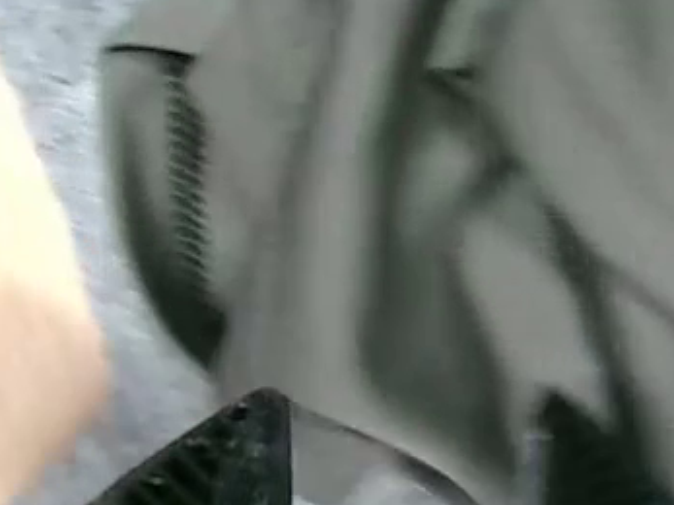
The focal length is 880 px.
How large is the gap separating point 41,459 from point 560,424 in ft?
0.352

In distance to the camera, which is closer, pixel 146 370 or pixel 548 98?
pixel 548 98

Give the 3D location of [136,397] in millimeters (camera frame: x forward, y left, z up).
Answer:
(170, 39, -28)

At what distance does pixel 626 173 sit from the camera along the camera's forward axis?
0.450ft

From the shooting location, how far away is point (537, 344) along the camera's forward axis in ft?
0.456

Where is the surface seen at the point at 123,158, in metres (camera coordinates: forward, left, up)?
(0.147, 0.035, 0.016)

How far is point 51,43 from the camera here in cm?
14.3

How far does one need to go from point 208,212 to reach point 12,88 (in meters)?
0.037

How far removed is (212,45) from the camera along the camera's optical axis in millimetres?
140

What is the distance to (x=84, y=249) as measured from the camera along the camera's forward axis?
157 millimetres

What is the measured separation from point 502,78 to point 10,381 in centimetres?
10.8

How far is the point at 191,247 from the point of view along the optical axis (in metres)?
0.152

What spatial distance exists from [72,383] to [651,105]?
0.115 meters

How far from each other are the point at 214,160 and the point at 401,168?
0.031m

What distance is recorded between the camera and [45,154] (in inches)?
5.92

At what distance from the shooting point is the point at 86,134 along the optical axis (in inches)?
5.84

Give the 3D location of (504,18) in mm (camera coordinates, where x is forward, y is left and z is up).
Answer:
(133, -25, 35)

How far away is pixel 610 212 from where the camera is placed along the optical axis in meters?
0.138

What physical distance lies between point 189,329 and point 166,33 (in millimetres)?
52
